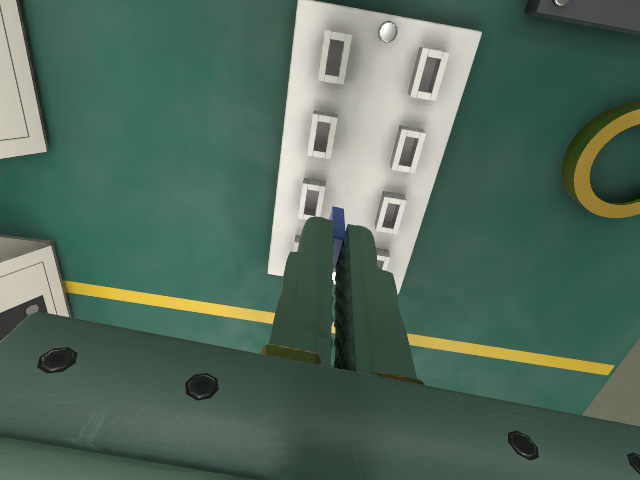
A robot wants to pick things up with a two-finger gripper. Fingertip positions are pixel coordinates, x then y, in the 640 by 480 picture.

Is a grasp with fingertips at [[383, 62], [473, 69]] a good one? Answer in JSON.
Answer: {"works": true}

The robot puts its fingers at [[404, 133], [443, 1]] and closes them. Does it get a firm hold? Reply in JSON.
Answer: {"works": false, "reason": "blocked"}

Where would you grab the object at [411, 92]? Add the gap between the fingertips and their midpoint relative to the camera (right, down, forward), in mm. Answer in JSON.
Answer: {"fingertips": [[389, 68], [464, 78]], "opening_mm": 36, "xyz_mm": [50, -79, 182]}

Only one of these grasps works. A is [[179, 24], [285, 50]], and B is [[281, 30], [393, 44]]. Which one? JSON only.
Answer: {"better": "B", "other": "misses"}

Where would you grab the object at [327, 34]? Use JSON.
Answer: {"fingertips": [[297, 50], [371, 64]]}

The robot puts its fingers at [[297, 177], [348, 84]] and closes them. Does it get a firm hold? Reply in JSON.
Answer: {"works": false, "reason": "blocked"}

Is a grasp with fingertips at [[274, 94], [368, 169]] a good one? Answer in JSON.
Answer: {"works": true}

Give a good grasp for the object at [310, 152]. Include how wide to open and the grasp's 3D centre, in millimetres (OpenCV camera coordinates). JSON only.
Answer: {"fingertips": [[288, 127], [356, 139]], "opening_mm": 36, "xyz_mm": [1, -54, 198]}

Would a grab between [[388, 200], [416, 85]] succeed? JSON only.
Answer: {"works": false, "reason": "blocked"}

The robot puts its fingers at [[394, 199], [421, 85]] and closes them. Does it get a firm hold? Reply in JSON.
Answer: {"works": false, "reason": "blocked"}

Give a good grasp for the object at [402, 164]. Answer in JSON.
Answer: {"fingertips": [[371, 143], [441, 152]]}

